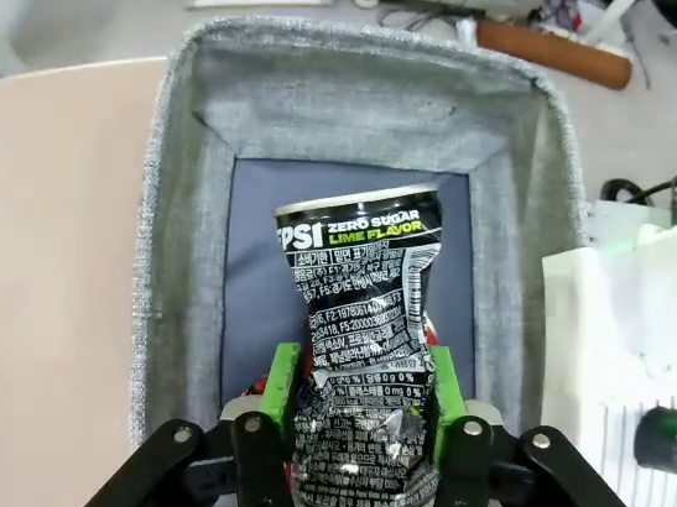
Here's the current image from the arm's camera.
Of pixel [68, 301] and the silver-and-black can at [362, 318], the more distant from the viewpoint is pixel [68, 301].
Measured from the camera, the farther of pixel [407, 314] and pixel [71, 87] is pixel [71, 87].
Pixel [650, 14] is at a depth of 60.1in.
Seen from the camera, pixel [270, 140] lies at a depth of 11.3in.
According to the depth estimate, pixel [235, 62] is 9.1in from the camera.
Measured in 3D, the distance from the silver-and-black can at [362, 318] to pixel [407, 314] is 0.5in.
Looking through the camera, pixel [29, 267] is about 10.5in away.
